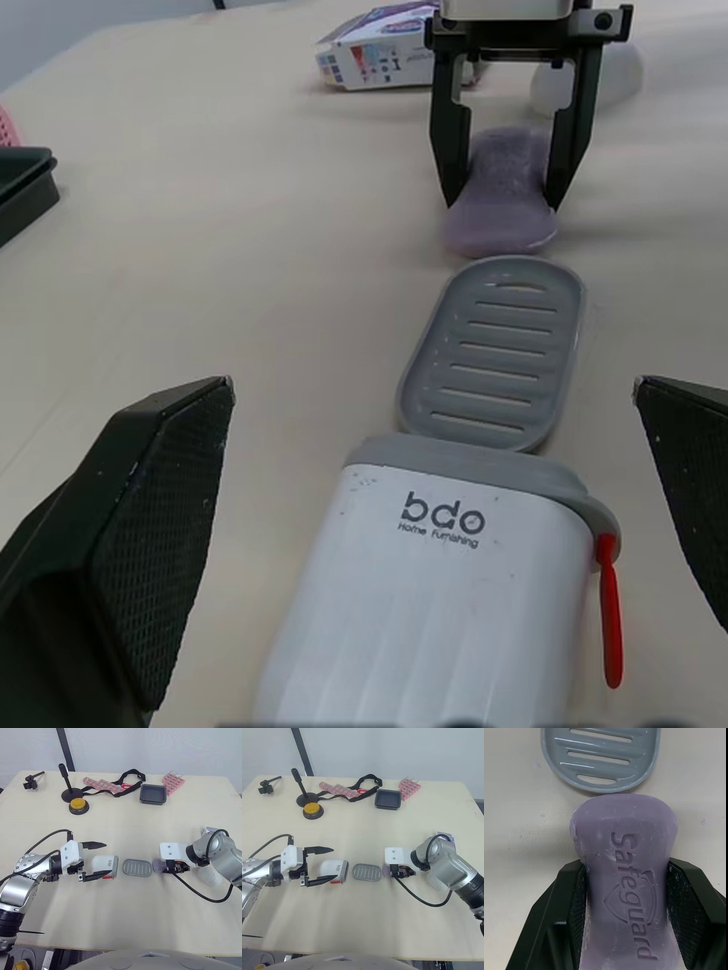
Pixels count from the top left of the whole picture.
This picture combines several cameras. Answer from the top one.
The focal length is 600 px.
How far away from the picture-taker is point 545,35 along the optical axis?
0.770ft

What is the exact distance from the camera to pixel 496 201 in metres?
0.25

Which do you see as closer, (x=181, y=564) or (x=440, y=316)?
(x=181, y=564)

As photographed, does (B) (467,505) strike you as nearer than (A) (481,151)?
Yes

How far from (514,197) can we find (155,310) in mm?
166

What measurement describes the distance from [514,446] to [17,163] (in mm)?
371

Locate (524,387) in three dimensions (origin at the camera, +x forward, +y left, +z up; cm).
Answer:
(19.0, -5.1, -0.8)

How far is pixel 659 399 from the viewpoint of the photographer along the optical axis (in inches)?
3.73

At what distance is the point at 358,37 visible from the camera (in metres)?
0.38

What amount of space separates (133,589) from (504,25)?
252 millimetres

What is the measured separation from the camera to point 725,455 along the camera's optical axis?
0.08 m

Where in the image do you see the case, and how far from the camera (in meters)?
[432, 605], 0.121 meters

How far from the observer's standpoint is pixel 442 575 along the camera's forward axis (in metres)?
0.12

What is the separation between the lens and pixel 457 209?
10.26 inches

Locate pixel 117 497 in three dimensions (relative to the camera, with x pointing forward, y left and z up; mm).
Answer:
(64, 26, -14)

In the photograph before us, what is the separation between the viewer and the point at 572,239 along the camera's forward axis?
244mm

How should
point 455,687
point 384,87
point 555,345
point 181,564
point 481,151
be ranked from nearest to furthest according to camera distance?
1. point 181,564
2. point 455,687
3. point 555,345
4. point 481,151
5. point 384,87

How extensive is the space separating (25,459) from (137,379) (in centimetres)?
4.9
